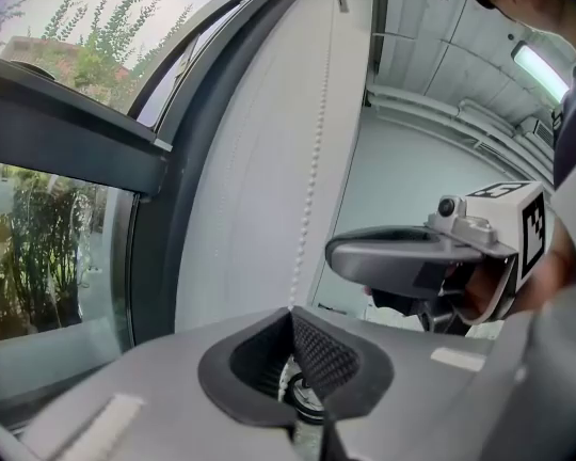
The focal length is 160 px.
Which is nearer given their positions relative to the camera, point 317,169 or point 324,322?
point 324,322

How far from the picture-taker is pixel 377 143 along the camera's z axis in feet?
5.266

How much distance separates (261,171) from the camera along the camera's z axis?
220 mm

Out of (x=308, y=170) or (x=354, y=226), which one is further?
(x=354, y=226)

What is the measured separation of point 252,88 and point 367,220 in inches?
64.81

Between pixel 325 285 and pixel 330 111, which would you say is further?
pixel 325 285

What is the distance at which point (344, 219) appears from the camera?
1.656 meters

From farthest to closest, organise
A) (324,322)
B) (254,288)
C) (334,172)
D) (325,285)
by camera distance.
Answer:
(325,285), (254,288), (334,172), (324,322)

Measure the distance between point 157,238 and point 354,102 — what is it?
1.243 feet

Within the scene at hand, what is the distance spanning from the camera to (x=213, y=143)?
249mm

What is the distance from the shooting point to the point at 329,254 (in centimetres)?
11.1

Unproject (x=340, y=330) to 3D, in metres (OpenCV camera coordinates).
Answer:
(0.027, 0.052, 0.074)

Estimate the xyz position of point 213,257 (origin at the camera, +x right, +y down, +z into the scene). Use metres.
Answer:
(-0.117, 0.043, 0.240)

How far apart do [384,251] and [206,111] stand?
0.318m

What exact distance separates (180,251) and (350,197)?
5.551 feet

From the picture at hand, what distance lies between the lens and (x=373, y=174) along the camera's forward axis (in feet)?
5.268

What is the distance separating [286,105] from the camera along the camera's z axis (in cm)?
21.2

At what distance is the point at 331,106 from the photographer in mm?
190

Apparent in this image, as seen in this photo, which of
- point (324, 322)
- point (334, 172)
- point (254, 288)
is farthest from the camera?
point (254, 288)

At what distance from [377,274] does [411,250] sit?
26mm

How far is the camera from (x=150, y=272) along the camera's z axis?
0.804 ft

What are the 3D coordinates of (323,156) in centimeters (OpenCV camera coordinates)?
(4.6, -9.5, 19.2)

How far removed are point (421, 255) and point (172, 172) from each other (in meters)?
0.330
